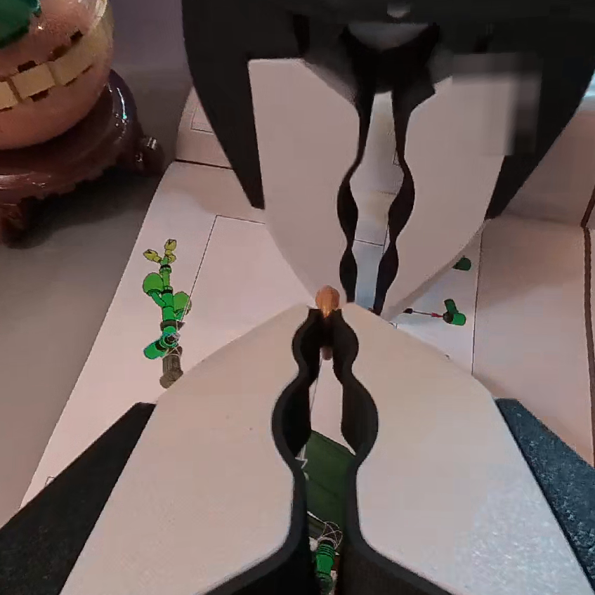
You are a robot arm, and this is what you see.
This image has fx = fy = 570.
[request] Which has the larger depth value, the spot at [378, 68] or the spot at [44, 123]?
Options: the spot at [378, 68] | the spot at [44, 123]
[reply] the spot at [44, 123]
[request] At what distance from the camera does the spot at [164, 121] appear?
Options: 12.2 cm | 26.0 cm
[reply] 26.0 cm
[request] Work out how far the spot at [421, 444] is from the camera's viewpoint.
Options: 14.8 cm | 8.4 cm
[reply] 8.4 cm
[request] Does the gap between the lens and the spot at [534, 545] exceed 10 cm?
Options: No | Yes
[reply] No
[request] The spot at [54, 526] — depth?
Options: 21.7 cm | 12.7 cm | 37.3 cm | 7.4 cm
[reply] 7.4 cm
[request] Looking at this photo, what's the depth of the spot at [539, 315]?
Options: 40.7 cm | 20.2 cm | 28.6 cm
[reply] 20.2 cm
